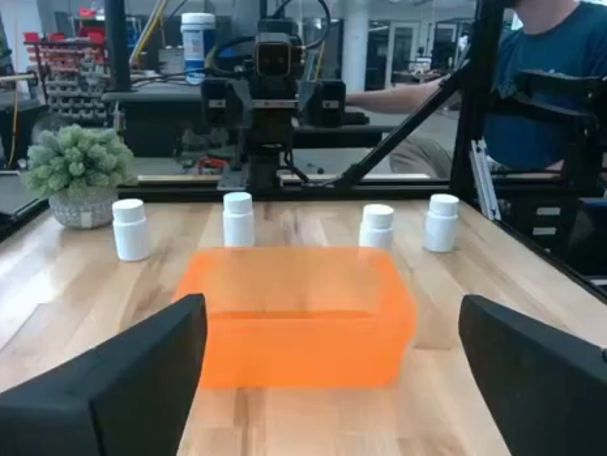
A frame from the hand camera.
**Question:** If this photo were mirrored side-to-side, on which side of centre would the potted plant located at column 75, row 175 be: right or left?
**Answer:** right

**Question:** Assuming grippers parked at each side edge of the image and the closer one picks things up, will the right gripper pick up the potted plant?
**Answer:** no

